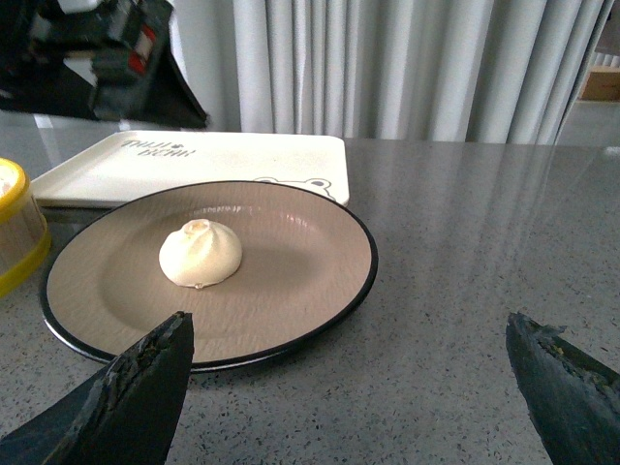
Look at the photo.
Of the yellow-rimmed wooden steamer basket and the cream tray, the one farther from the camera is the cream tray.
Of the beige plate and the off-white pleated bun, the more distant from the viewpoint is the beige plate.
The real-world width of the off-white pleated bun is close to 5.8 centimetres.
